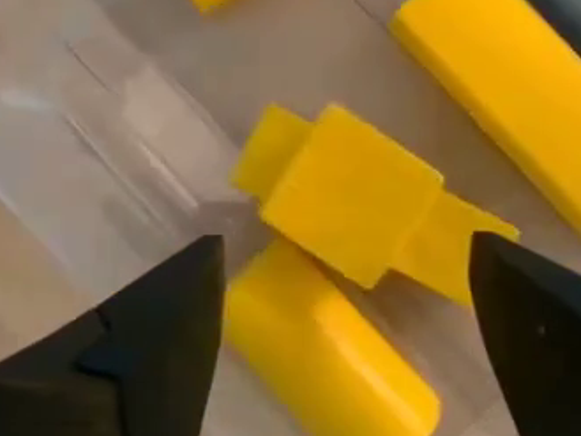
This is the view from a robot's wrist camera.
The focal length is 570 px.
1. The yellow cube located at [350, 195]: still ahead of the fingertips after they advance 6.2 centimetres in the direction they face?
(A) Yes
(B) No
(B) No
